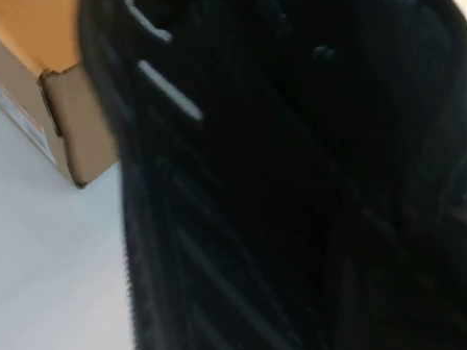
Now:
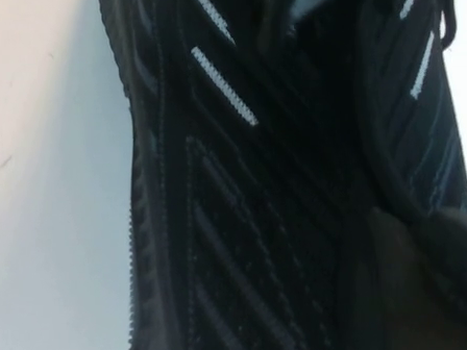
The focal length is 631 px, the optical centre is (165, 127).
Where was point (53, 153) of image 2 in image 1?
out of view
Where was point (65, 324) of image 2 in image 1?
out of view
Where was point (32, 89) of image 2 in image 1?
out of view
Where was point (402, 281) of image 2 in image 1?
on the gripper
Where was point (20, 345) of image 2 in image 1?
out of view
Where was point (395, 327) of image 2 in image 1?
on the gripper
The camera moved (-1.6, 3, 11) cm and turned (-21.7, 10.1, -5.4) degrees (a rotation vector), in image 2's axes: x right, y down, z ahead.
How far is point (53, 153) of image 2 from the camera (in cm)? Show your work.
Match in image 1: out of view, so can't triangulate
Depth by eye ≈ 24.0 cm
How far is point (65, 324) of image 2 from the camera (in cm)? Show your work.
Match in image 1: out of view, so can't triangulate
Depth by eye ≈ 23.4 cm
